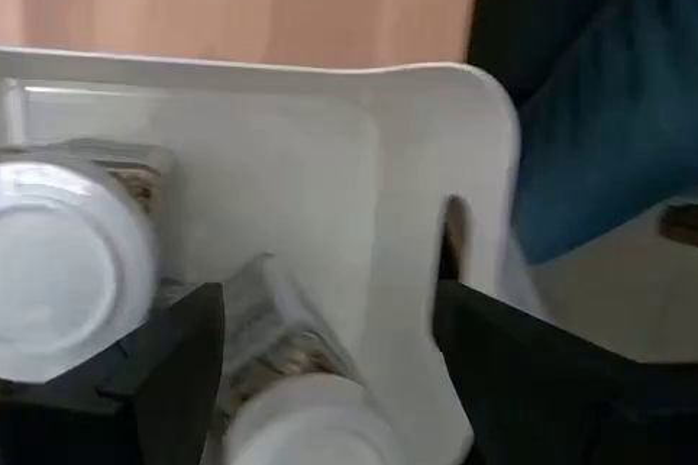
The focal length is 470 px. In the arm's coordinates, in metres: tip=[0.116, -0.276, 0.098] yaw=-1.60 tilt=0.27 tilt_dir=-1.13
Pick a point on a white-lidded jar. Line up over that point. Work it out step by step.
White-lidded jar: at (299, 415)
Spot straight below the gripper: (248, 216)
Error right in the picture ≈ -0.011 m (as if seen from straight overhead; perspective puts the point's pixel right of the landing spot)
Error up in the picture ≈ -0.016 m
Picture right, in the arm's axes = (cos(yaw), sin(yaw)) = (cos(-1.60), sin(-1.60)) = (-0.029, -1.000)
Picture up, in the arm's axes = (-sin(yaw), cos(yaw)) = (1.000, -0.029)
Move = error right × picture right + error up × picture up = -0.011 × (-0.029, -1.000) + (-0.016) × (1.000, -0.029) = (-0.016, 0.011) m
Target = tip + move = (0.116, -0.276) + (-0.016, 0.011) = (0.100, -0.265) m
Distance to move = √((-0.016)² + 0.011²) = 0.019 m
Lined up to begin with (within 0.02 m)? 0.019 < 0.02, so yes
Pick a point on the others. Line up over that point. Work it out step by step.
Others: at (31, 271)
Spot straight below the gripper: (248, 216)
Error right in the picture ≈ -0.060 m
Error up in the picture ≈ 0.015 m (as if seen from straight overhead; perspective puts the point's pixel below the landing spot)
Picture right, in the arm's axes = (cos(yaw), sin(yaw)) = (cos(-1.60), sin(-1.60)) = (-0.029, -1.000)
Picture up, in the arm's axes = (-sin(yaw), cos(yaw)) = (1.000, -0.029)
Move = error right × picture right + error up × picture up = -0.060 × (-0.029, -1.000) + 0.015 × (1.000, -0.029) = (0.017, 0.060) m
Target = tip + move = (0.116, -0.276) + (0.017, 0.060) = (0.133, -0.216) m
Distance to move = √(0.017² + 0.060²) = 0.062 m
Lined up to begin with (within 0.02 m)? 0.062 ≥ 0.02, so no
